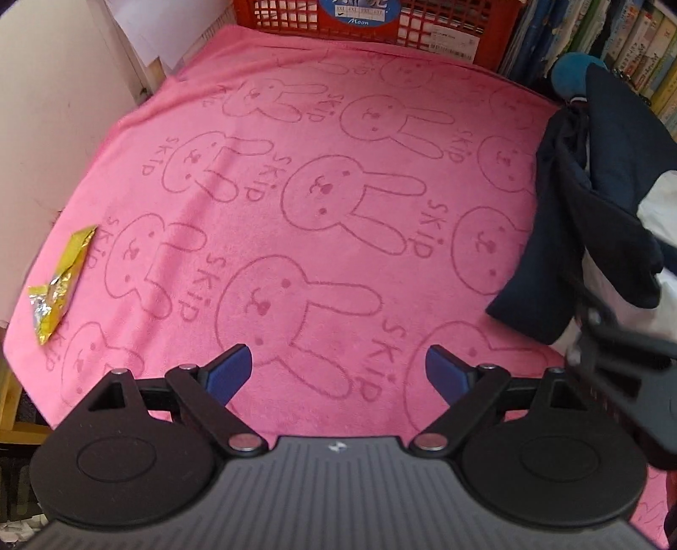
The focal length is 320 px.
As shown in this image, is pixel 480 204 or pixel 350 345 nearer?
pixel 350 345

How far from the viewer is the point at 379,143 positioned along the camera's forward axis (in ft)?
0.784

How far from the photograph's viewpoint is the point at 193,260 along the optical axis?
0.612 ft

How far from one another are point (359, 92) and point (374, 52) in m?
0.083

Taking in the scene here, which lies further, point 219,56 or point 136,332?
point 219,56

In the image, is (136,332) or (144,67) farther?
(144,67)

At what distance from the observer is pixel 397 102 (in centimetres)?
25.9

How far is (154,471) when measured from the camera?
0.045m

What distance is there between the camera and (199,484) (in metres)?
0.045

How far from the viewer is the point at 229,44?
278 mm

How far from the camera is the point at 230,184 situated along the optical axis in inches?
8.26

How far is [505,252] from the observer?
0.701ft

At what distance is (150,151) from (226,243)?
13.5 centimetres

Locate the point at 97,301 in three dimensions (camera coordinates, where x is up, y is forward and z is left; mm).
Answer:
(-16, 176, 178)

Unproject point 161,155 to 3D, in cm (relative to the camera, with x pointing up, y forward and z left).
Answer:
(10.6, 22.2, 15.6)

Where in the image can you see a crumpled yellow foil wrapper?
[59,288]

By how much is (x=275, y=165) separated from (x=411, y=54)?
0.226 meters

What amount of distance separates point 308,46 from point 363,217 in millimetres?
235
